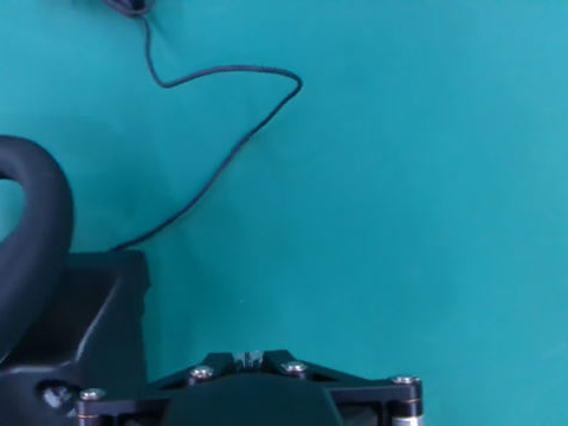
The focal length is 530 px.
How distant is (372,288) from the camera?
1.414 ft

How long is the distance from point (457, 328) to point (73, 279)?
0.965 feet

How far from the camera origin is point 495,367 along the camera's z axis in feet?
1.365

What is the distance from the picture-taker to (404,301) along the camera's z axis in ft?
1.400

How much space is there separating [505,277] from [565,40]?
0.178m

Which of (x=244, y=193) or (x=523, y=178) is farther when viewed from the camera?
(x=244, y=193)

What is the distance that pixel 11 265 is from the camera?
0.959 ft

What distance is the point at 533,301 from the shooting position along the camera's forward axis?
1.349ft

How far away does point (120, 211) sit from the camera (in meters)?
0.465

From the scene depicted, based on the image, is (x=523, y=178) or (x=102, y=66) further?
(x=102, y=66)

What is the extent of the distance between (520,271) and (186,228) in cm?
26.6

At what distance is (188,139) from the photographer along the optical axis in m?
0.455

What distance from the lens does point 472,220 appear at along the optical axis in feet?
1.369

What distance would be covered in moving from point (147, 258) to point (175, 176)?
76 mm

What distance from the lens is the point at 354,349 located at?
43.3cm

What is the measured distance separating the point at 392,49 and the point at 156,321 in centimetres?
29.8

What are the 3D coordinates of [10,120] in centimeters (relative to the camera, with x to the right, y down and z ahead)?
(-25.1, -8.5, 48.0)

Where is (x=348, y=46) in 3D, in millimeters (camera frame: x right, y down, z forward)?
(51, -132, 431)

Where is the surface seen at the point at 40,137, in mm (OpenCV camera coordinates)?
(-220, -68, 475)

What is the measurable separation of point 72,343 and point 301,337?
17.9 centimetres
